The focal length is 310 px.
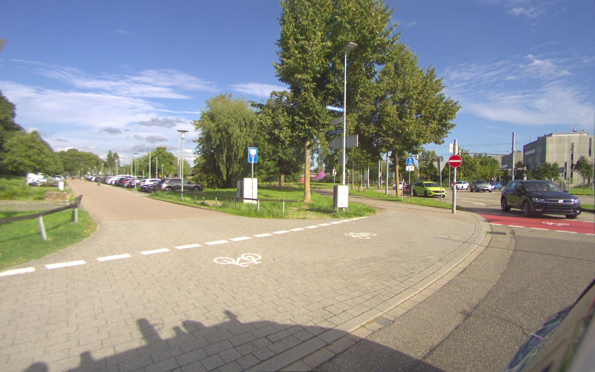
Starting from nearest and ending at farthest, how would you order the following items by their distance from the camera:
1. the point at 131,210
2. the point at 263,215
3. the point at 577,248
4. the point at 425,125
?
the point at 577,248, the point at 263,215, the point at 131,210, the point at 425,125

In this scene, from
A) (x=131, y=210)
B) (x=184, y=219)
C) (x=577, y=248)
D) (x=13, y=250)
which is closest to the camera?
(x=13, y=250)

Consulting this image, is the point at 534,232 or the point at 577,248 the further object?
the point at 534,232

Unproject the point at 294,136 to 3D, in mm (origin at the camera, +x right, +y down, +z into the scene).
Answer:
(57, -2188, 15305)

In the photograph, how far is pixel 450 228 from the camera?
10.0 metres

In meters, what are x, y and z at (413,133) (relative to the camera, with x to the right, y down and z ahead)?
(8.31, -3.28, 21.26)

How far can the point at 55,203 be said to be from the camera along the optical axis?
17.5 m

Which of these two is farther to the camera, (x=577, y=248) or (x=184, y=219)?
(x=184, y=219)

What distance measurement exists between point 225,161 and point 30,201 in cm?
1953

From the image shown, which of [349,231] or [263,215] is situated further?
[263,215]

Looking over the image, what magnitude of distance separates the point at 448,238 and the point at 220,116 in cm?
2909

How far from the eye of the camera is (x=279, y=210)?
12824mm

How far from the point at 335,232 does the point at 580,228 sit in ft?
28.7

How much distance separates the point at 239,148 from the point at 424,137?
20.0 meters

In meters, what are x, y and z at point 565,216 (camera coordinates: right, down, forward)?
(12.00, 1.47, 13.57)

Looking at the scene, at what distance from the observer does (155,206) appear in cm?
1798

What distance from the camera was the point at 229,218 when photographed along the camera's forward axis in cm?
1224

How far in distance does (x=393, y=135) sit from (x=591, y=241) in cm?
1469

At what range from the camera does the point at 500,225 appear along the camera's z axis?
1100cm

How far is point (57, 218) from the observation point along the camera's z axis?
9.98 m

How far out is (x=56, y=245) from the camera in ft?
21.0

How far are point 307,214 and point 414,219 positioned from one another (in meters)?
4.21

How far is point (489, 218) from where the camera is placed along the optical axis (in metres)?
12.9
